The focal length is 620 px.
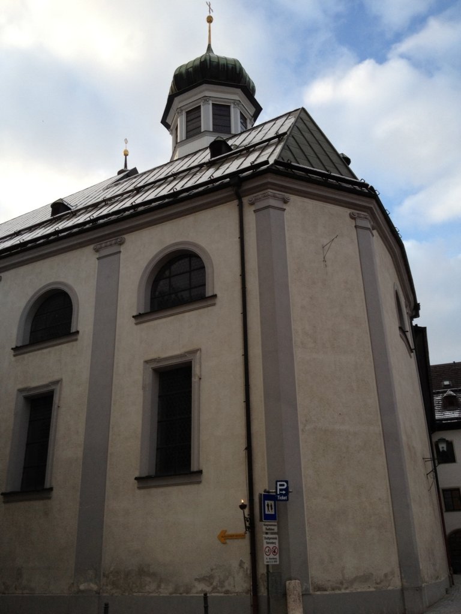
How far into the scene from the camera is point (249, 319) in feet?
40.8

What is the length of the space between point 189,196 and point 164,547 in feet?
24.7

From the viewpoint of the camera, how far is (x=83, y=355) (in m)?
14.1

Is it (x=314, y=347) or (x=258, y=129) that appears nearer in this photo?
(x=314, y=347)

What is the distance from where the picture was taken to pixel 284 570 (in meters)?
10.3

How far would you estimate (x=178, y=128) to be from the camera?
87.6ft

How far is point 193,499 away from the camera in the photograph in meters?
11.4

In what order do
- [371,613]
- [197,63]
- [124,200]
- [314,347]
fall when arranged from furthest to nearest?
[197,63] → [124,200] → [314,347] → [371,613]

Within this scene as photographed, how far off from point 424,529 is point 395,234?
729cm

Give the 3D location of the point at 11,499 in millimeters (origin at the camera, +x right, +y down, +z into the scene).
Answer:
(-4795, 4229, 13516)

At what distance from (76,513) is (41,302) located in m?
5.79

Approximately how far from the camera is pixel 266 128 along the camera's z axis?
19234 millimetres

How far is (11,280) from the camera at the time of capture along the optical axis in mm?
16656

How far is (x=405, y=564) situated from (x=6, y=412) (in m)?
9.46

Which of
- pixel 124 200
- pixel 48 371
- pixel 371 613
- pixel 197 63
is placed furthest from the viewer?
pixel 197 63

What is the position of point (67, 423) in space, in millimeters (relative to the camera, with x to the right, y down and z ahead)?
(-3590, 2572, 13586)

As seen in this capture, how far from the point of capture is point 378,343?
500 inches

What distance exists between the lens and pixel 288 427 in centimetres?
1127

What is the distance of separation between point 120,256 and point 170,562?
7.12m

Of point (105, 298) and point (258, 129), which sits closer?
point (105, 298)

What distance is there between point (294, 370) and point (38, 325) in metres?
7.36

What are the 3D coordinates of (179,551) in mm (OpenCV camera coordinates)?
(-925, 4470, 11242)
